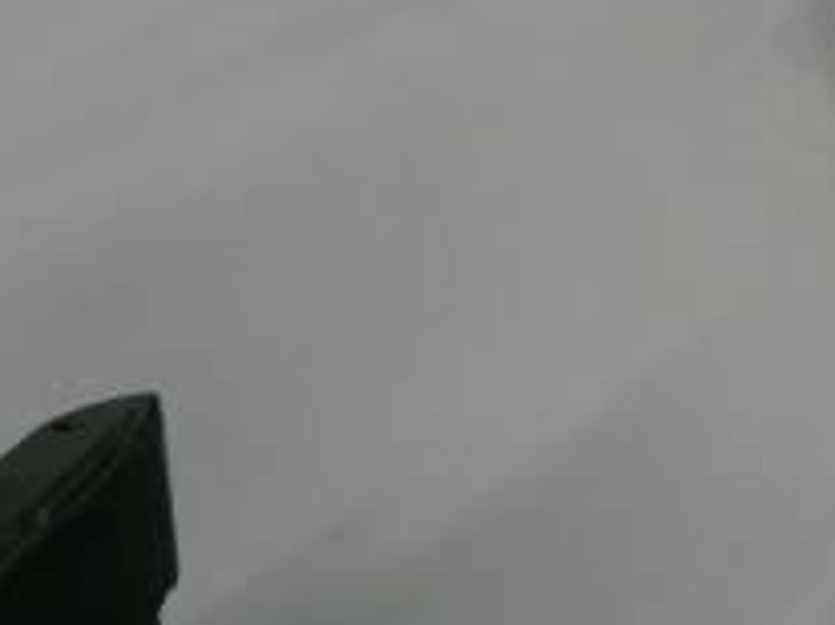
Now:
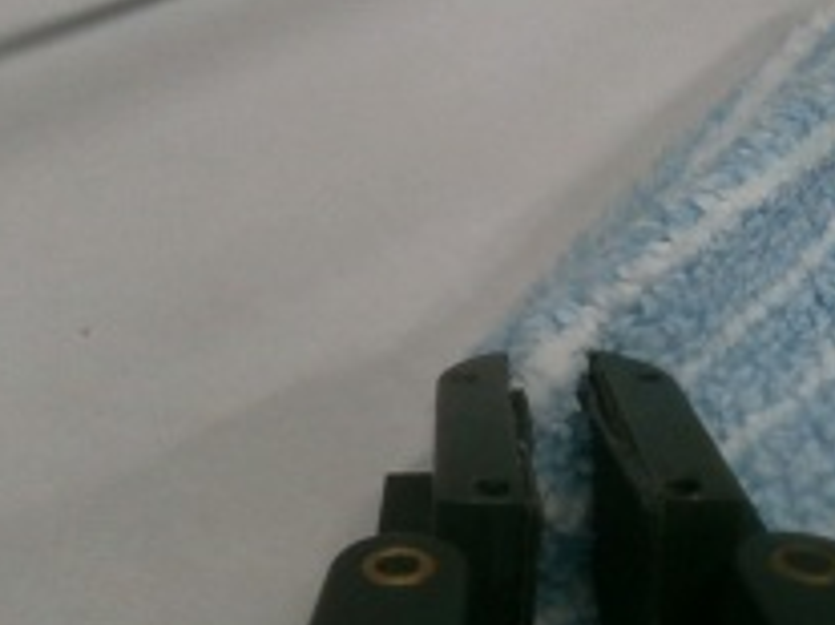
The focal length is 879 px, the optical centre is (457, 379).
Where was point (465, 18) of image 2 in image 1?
out of view
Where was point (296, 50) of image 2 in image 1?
out of view
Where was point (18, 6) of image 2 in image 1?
out of view
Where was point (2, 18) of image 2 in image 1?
out of view
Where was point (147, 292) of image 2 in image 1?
out of view
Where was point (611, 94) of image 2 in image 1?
out of view
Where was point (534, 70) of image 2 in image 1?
out of view
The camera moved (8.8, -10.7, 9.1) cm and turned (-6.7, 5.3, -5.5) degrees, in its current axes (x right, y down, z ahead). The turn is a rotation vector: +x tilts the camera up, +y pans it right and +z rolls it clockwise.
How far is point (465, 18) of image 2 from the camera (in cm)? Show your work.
In image 1: out of view, so can't triangulate
Depth: about 14.9 cm
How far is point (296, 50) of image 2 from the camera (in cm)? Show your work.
In image 1: out of view, so can't triangulate
Depth: about 13.8 cm
